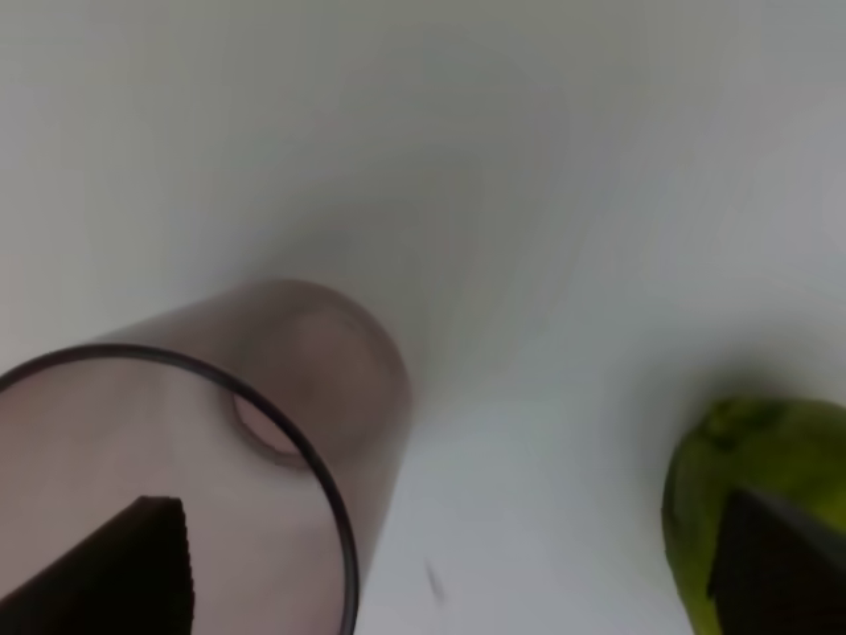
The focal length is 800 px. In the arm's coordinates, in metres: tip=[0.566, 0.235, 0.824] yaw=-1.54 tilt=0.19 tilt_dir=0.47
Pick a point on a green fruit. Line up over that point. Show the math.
Green fruit: pixel (783, 449)
Where the gripper would land: (469, 358)
Error right in the picture ≈ 0.066 m
Error up in the picture ≈ -0.006 m
Picture right, in the arm's axes = (cos(yaw), sin(yaw)) = (cos(-1.54), sin(-1.54)) = (0.031, -1.000)
Picture up, in the arm's axes = (-sin(yaw), cos(yaw)) = (1.000, 0.031)
Move = error right × picture right + error up × picture up = 0.066 × (0.031, -1.000) + (-0.006) × (1.000, 0.031) = (-0.004, -0.066) m
New position = tip + move = (0.566, 0.235) + (-0.004, -0.066) = (0.562, 0.169) m
Length of the move = √((-0.004)² + (-0.066)²) = 0.066 m
Lined up to begin with (within 0.02 m)? 0.066 ≥ 0.02, so no
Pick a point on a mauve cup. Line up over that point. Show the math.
Mauve cup: pixel (175, 417)
Where the gripper would land: (469, 358)
Error right in the picture ≈ -0.083 m
Error up in the picture ≈ -0.018 m
Picture right, in the arm's axes = (cos(yaw), sin(yaw)) = (cos(-1.54), sin(-1.54)) = (0.031, -1.000)
Picture up, in the arm's axes = (-sin(yaw), cos(yaw)) = (1.000, 0.031)
Move = error right × picture right + error up × picture up = -0.083 × (0.031, -1.000) + (-0.018) × (1.000, 0.031) = (-0.021, 0.082) m
New position = tip + move = (0.566, 0.235) + (-0.021, 0.082) = (0.545, 0.317) m
Length of the move = √((-0.021)² + 0.082²) = 0.085 m
Lined up to begin with (within 0.02 m)? 0.085 ≥ 0.02, so no
